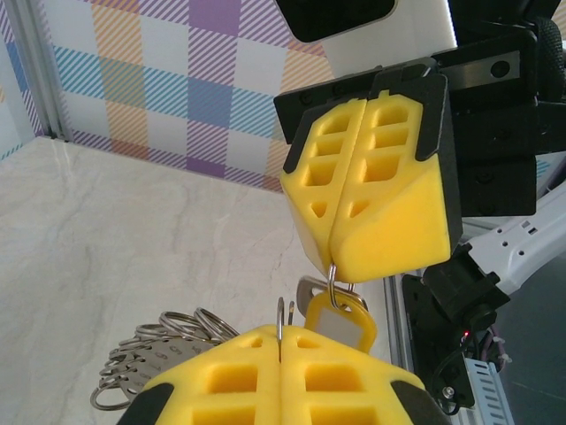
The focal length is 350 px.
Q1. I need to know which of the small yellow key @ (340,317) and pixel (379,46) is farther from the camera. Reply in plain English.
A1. That's pixel (379,46).

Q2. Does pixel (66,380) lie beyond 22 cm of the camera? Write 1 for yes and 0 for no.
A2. 1

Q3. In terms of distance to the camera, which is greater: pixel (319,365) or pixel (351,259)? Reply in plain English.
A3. The more distant is pixel (351,259).

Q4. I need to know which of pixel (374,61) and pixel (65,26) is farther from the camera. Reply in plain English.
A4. I'd go with pixel (65,26).

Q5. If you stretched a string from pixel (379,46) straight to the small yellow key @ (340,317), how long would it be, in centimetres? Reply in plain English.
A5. Around 10.8 cm, point to point.

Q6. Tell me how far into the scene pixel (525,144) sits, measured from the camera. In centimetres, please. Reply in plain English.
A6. 12.9 cm.

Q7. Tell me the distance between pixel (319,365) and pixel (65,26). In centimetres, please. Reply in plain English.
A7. The distance is about 78.4 cm.

